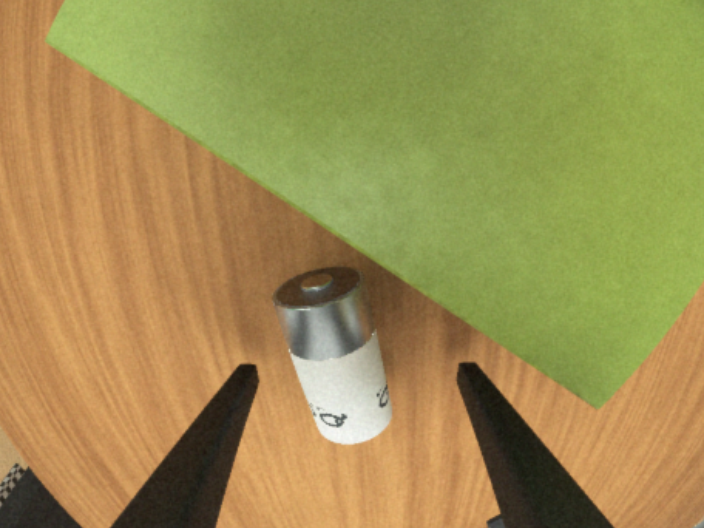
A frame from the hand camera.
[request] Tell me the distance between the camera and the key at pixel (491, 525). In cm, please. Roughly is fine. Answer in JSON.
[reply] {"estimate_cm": 17}
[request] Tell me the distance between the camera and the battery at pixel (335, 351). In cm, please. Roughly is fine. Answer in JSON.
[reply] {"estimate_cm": 9}
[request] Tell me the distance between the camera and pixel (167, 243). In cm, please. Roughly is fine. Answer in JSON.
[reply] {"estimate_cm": 11}
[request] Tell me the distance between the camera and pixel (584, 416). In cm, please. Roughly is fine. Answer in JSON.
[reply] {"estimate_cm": 14}
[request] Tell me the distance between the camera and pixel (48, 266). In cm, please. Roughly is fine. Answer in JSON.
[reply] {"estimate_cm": 11}
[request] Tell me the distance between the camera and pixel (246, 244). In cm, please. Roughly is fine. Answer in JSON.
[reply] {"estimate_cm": 11}
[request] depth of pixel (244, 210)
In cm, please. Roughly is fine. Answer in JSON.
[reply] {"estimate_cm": 10}
